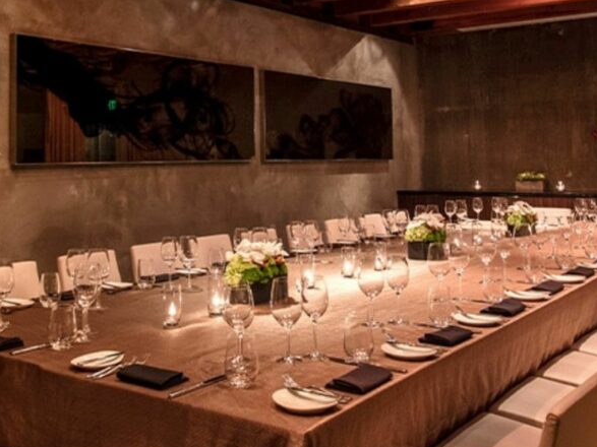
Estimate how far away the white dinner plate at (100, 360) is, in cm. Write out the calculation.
Edge pixels: (70, 367), (123, 354)
Physical size ~ 16.2 cm
Size in pixels = sqrt((123 - 70)**2 + (367 - 354)**2) = 55 px
Focal length ~ 710 px
Depth = focal length * physical size / size in pixels = 710 * 16.2 / 55 = 209.1 cm
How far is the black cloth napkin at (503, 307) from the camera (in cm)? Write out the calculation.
Edge pixels: (480, 312), (526, 305)
Physical size ~ 17.1 cm
Size in pixels = sqrt((526 - 480)**2 + (312 - 305)**2) = 47 px
Depth = focal length * physical size / size in pixels = 710 * 17.1 / 47 = 258.3 cm
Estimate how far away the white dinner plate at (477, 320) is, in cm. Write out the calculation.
Edge pixels: (451, 316), (503, 321)
Physical size ~ 18.5 cm
Size in pixels = sqrt((503 - 451)**2 + (321 - 316)**2) = 52 px
Depth = focal length * physical size / size in pixels = 710 * 18.5 / 52 = 252.6 cm
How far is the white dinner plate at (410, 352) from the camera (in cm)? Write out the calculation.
Edge pixels: (380, 348), (439, 354)
Physical size ~ 17.4 cm
Size in pixels = sqrt((439 - 380)**2 + (354 - 348)**2) = 59 px
Depth = focal length * physical size / size in pixels = 710 * 17.4 / 59 = 209.4 cm
